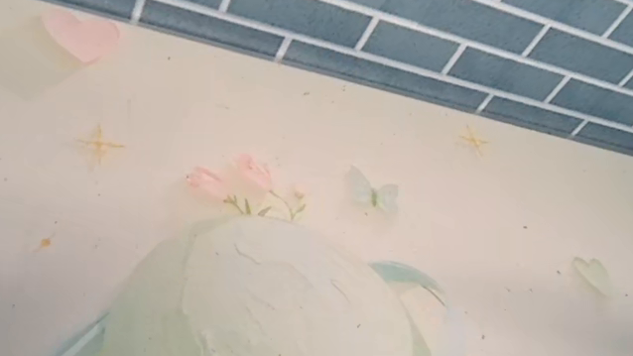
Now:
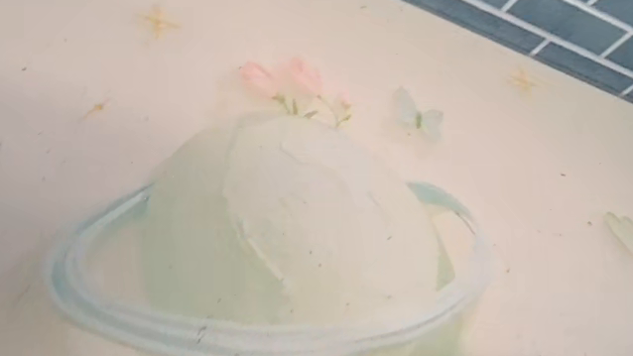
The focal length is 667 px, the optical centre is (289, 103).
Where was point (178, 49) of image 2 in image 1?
[122, 168]
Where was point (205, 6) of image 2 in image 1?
[147, 120]
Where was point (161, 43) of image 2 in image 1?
[104, 165]
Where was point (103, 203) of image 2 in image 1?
[57, 345]
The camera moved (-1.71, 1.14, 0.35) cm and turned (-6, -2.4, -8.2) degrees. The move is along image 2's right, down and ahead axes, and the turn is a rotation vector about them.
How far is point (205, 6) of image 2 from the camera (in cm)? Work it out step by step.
Same point in image 1: (147, 120)
Lens distortion: small
With the camera's turn undone = (147, 120) rotated by (6, 2.4, 8.2) degrees = (179, 32)
Disparity in x = 179 - 205 = -26 px
Pixels from centre = 179 - 289 = -110 px
Depth = (focal length * move right - pixels from centre * move ahead) / disparity = (667 * (-1.71) - (-110) * 0.35) / (-26) = (-1140.57 - (-38.5)) / (-26) = -1102.07 / (-26) = 42.4 cm
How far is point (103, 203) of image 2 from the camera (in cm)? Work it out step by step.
Same point in image 1: (57, 345)
Lens distortion: small, but non-square pixels can throw off triangulation
Estimated depth ≈ 31.9 cm
